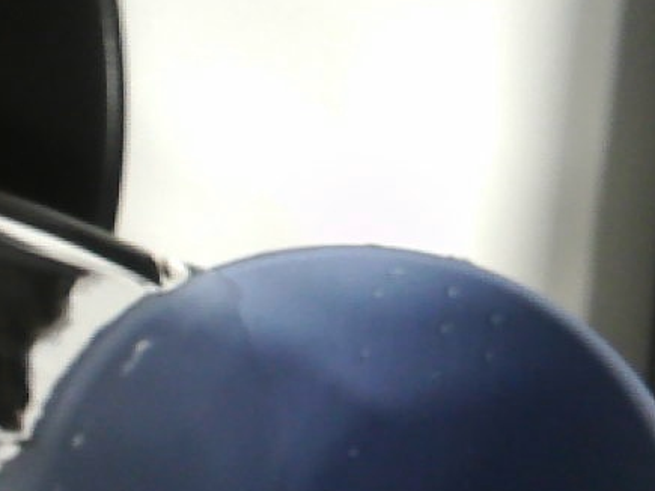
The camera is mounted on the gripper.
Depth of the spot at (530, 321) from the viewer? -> Roughly 10.0 cm
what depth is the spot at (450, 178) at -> Roughly 34.6 cm
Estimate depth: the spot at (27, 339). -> Roughly 13.4 cm
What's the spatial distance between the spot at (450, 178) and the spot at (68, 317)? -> Roughly 23.9 cm
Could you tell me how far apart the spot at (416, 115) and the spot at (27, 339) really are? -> Roughly 25.2 cm
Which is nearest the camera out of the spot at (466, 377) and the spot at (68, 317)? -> The spot at (466, 377)
